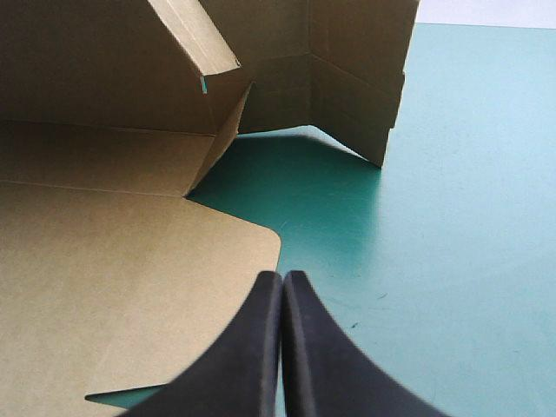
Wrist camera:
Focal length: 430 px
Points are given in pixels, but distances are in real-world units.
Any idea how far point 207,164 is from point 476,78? 0.371 m.
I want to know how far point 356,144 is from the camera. 0.423 m.
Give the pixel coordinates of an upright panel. 355,79
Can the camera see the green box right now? No.
